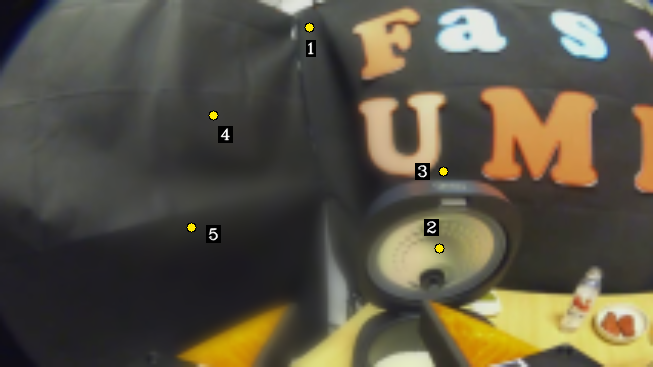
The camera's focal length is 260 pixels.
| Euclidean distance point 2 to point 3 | 50 centimeters. |
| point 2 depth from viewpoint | 32 centimeters. |
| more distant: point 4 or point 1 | Point 1. |
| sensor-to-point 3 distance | 75 centimeters. |
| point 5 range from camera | 64 centimeters. |
